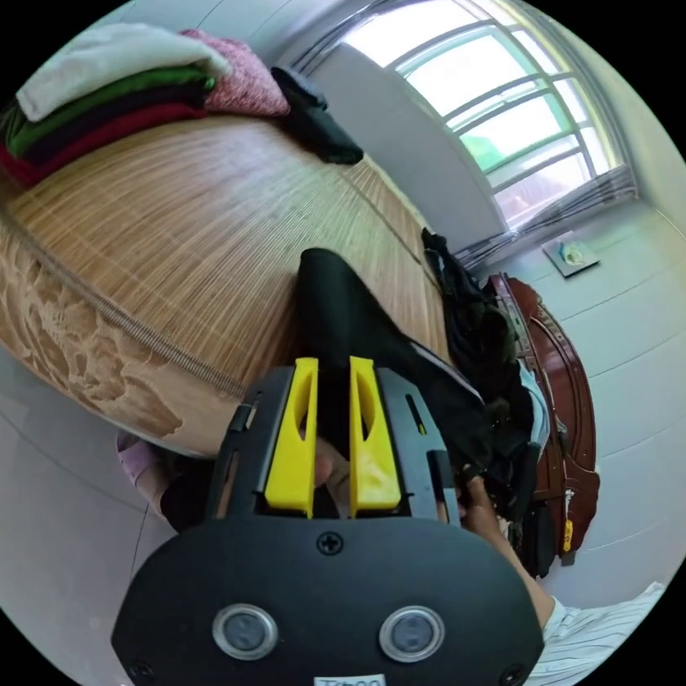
Estimate depth: point 224,235. I need it in centimetres.
28.5
how far away is point 188,421 from the camera in this shot
I need it in centimetres.
21.4
I need to know: is point 226,325 nearer the camera than point 512,375 is?
Yes
i need the depth for point 154,424
I need it in centimetres.
20.0
From the camera, how far is point 298,197? I need it in centimetres.
46.9
Tell me how far into the scene point 518,328 sits, measured from the camera. I need it in centimetres.
169.5
